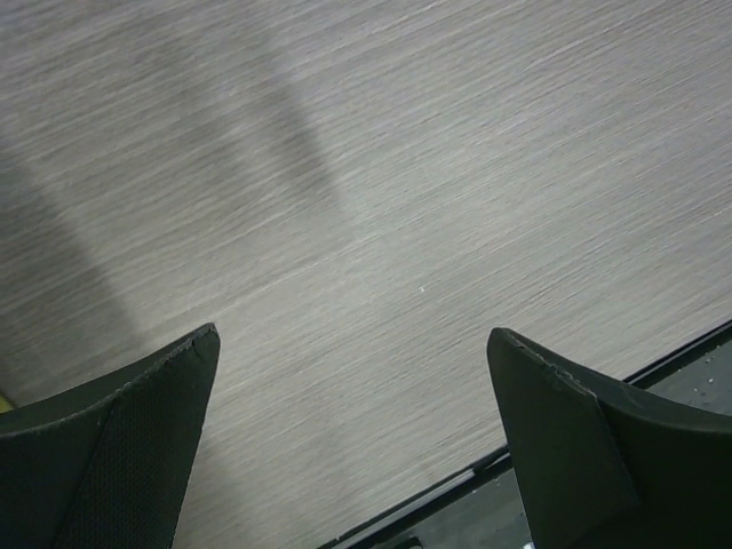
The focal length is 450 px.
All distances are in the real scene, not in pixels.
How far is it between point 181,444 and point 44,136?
183 millimetres

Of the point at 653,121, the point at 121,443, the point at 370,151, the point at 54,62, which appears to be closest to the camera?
the point at 121,443

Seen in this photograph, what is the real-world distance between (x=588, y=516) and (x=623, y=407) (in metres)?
0.025

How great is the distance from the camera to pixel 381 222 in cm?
27.8

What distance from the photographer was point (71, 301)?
0.799 ft

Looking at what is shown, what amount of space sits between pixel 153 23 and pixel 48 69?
0.172 ft

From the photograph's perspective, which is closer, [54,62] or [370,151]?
[54,62]

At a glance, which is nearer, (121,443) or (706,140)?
(121,443)

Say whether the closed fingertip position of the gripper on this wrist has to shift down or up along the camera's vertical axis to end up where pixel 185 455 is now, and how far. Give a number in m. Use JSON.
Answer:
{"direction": "down", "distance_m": 0.030}

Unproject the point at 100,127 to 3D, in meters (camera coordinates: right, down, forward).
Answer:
(-0.132, -0.074, 0.219)

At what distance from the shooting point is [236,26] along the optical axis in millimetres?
221

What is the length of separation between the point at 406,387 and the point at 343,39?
23.0 cm

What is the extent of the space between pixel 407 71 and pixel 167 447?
224 mm

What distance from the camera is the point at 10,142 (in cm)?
21.1

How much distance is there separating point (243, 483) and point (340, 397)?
0.094m

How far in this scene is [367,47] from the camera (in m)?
0.241

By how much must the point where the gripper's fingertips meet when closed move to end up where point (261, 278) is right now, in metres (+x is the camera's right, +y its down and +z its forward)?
(-0.060, -0.017, 0.120)

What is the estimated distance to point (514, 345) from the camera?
12.5 cm

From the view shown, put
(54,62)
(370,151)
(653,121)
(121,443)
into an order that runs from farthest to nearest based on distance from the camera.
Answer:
(653,121)
(370,151)
(54,62)
(121,443)

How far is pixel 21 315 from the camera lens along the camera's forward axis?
239mm

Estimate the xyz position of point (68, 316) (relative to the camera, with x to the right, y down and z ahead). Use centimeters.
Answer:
(-16.5, 2.2, 24.6)

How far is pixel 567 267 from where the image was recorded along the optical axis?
1.092 ft

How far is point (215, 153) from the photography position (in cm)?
23.8

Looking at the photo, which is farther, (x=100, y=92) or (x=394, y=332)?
(x=394, y=332)

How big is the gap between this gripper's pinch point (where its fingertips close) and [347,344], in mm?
156

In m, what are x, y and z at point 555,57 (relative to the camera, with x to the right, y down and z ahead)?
(0.115, -0.134, 0.272)

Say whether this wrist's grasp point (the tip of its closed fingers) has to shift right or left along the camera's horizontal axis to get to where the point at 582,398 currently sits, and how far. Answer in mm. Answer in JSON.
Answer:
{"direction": "right", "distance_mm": 46}
